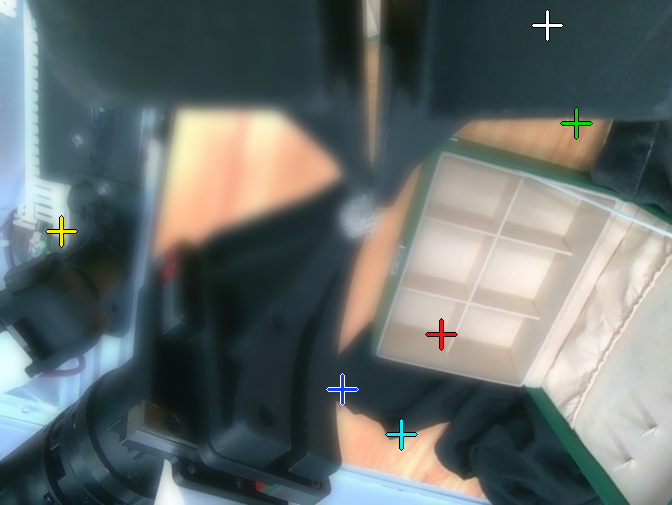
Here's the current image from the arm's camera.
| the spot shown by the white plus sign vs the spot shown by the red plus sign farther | The spot shown by the red plus sign. |
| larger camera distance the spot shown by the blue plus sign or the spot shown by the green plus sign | The spot shown by the blue plus sign. |
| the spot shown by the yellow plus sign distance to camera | 0.51 metres. |
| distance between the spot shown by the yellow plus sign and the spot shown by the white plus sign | 0.57 metres. |
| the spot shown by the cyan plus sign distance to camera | 0.57 metres. |
